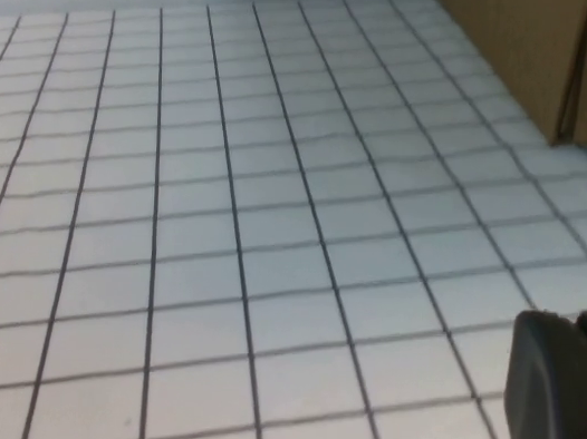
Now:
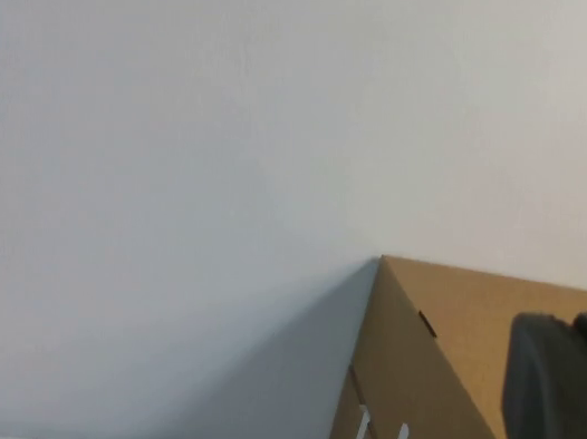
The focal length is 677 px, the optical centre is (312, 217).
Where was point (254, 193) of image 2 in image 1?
out of view
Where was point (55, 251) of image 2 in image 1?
out of view
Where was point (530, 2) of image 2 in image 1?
out of view
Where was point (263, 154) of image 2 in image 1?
out of view
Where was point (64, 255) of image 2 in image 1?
out of view
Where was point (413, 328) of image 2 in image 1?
out of view
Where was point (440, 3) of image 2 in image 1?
out of view
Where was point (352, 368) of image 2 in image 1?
out of view
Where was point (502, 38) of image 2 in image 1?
out of view
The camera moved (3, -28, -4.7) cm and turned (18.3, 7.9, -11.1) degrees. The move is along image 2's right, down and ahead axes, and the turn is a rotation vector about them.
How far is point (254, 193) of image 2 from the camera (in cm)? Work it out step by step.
In image 1: out of view, so can't triangulate
Estimated depth ≈ 68.1 cm
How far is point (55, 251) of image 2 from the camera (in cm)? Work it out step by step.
In image 1: out of view, so can't triangulate
Estimated depth ≈ 68.0 cm
